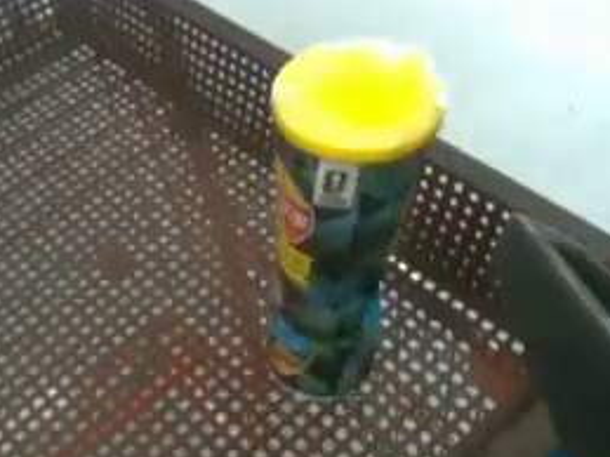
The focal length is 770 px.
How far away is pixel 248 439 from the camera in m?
0.46

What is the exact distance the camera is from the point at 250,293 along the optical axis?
1.694 ft

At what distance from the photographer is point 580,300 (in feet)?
0.36

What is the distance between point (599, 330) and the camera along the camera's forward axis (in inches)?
4.17

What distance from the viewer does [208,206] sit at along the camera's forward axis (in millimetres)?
557

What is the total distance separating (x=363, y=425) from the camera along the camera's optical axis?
46.7cm

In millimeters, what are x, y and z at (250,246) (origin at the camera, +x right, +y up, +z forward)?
(-39, -12, 537)

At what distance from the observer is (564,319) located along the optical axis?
11.4 cm

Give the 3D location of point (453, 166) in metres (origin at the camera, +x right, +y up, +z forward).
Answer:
(0.085, 0.037, 0.500)

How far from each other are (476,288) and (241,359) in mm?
151

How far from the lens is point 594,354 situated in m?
0.11

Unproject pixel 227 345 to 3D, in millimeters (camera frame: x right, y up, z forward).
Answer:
(-51, -74, 494)

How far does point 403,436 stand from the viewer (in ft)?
1.51
